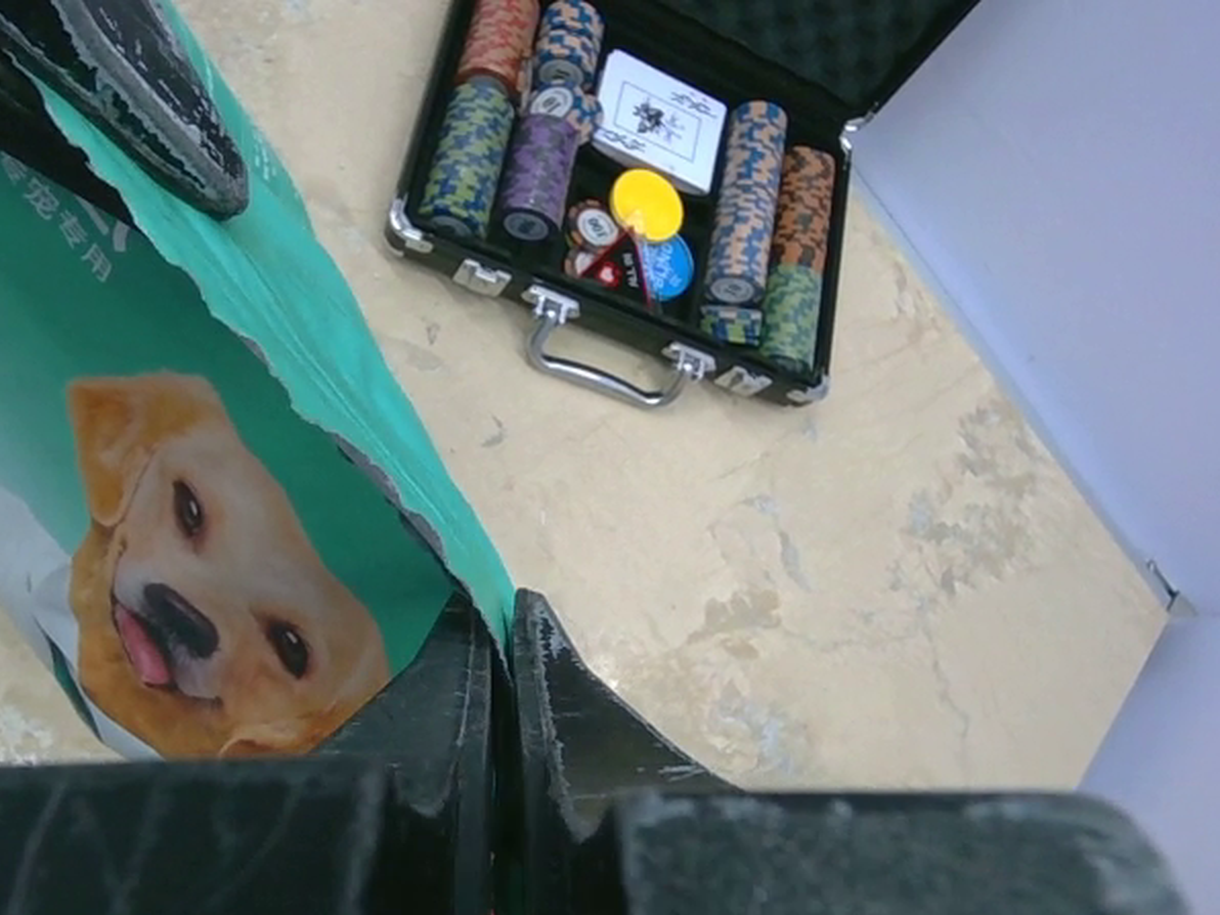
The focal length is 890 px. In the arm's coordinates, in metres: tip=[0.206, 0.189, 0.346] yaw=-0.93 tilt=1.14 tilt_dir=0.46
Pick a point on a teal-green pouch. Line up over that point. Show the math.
Teal-green pouch: pixel (99, 430)
Spot straight below the gripper: (259, 734)
Gap right in the image ≈ -0.071 m
Gap up in the image ≈ 0.055 m
Image right, in the arm's axes = (cos(yaw), sin(yaw)) = (cos(-0.93), sin(-0.93)) = (0.598, -0.802)
Image up, in the arm's axes = (-sin(yaw), cos(yaw)) = (0.802, 0.598)
Move = gap right × image right + gap up × image up = -0.071 × (0.598, -0.802) + 0.055 × (0.802, 0.598) = (0.002, 0.090) m
Goal = tip + move = (0.206, 0.189) + (0.002, 0.090) = (0.208, 0.279) m
Length of the move = √(0.002² + 0.090²) = 0.090 m
Lined up before the move (within 0.02 m)? 0.090 ≥ 0.02, so no
